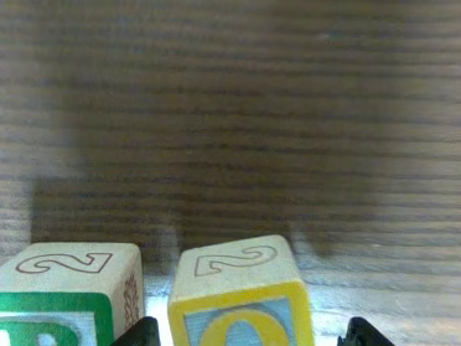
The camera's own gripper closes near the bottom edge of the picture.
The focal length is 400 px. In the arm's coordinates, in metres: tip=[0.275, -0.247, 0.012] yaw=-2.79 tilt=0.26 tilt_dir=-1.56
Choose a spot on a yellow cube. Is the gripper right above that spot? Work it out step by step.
Yellow cube: pixel (238, 301)
Spot straight below the gripper: (244, 341)
Gap right in the image ≈ -0.002 m
Gap up in the image ≈ 0.013 m
Image right, in the arm's axes = (cos(yaw), sin(yaw)) = (cos(-2.79), sin(-2.79)) = (-0.939, -0.344)
Image up, in the arm's axes = (-sin(yaw), cos(yaw)) = (0.344, -0.939)
Move = gap right * image right + gap up * image up = -0.002 * (-0.939, -0.344) + 0.013 * (0.344, -0.939) = (0.006, -0.012) m
Goal = tip + move = (0.275, -0.247) + (0.006, -0.012) = (0.281, -0.259) m
Length of the move = sqrt(0.006^2 + (-0.012)^2) = 0.013 m
Lined up (within 0.02 m)? 0.013 < 0.02, so yes
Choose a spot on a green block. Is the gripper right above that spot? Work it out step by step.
Green block: pixel (40, 334)
Spot straight below the gripper: (244, 341)
Gap right in the image ≈ -0.043 m
Gap up in the image ≈ 0.007 m
Image right, in the arm's axes = (cos(yaw), sin(yaw)) = (cos(-2.79), sin(-2.79)) = (-0.939, -0.344)
Image up, in the arm's axes = (-sin(yaw), cos(yaw)) = (0.344, -0.939)
Move = gap right * image right + gap up * image up = -0.043 * (-0.939, -0.344) + 0.007 * (0.344, -0.939) = (0.043, 0.008) m
Goal = tip + move = (0.275, -0.247) + (0.043, 0.008) = (0.318, -0.239) m
Length of the move = sqrt(0.043^2 + 0.008^2) = 0.044 m
Lined up (within 0.02 m)? 0.044 >= 0.02, so no
